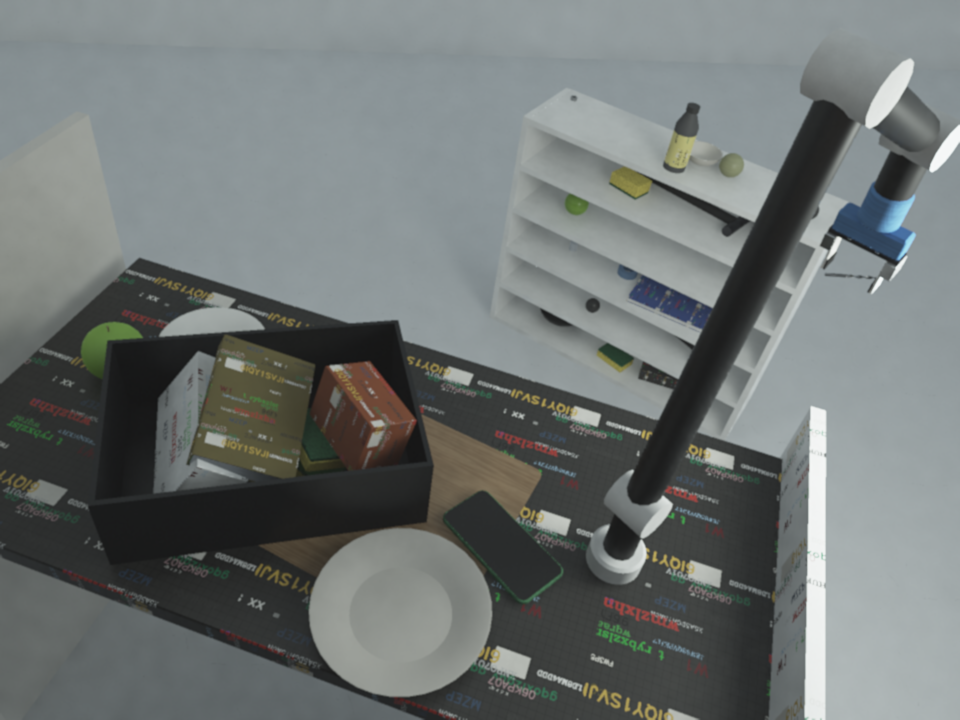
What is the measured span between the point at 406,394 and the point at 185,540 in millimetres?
325

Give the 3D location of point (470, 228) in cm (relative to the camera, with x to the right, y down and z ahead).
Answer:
(-3.3, -45.9, 278.8)

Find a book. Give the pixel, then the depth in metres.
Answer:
(253, 412), 0.973 metres

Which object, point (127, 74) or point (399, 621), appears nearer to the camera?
point (399, 621)

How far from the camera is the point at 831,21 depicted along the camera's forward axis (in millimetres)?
4025

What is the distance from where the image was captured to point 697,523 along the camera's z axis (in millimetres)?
1086

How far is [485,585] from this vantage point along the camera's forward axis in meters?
0.958

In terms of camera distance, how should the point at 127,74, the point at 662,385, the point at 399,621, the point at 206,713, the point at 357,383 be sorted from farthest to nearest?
the point at 127,74 > the point at 662,385 > the point at 206,713 > the point at 357,383 > the point at 399,621

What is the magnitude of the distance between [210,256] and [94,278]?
1.235 meters

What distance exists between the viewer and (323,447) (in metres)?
1.008

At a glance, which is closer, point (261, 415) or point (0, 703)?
point (261, 415)

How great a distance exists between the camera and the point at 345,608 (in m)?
0.932

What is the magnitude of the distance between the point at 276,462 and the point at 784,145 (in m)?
3.190

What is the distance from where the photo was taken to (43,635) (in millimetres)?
1483

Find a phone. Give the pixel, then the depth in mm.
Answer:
[503,546], 1014 mm

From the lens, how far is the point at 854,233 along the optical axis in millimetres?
919

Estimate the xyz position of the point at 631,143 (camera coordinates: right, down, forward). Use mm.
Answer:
(372, -532, 1963)

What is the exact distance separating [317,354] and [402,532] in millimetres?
291

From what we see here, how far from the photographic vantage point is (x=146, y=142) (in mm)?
2931
